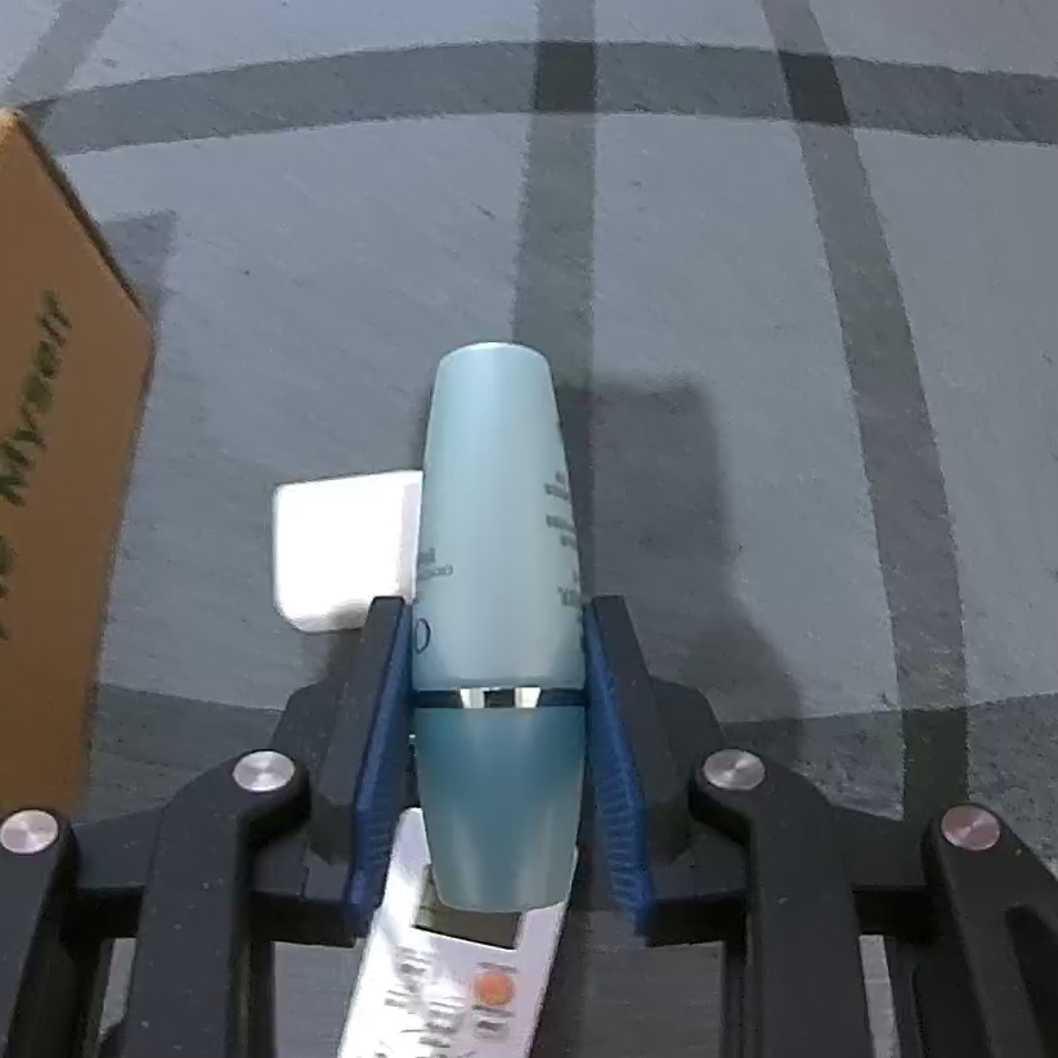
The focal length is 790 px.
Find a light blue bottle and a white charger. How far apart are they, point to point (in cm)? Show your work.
Light blue bottle: pixel (494, 529), depth ≈ 11.3 cm
White charger: pixel (334, 555), depth ≈ 22.0 cm
Difference in the image plane ≈ 5.2 cm
Depth difference = 22.0 - 11.3 = 10.7 cm
Straight-line distance = √(difference in the image plane² + depth difference²) = √(5.2² + 10.7²) = 11.9 cm
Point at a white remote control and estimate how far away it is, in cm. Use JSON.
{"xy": [449, 1005], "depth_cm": 16.3}
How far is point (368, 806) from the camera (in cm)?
7.7
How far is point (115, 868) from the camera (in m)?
0.067
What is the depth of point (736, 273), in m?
0.278
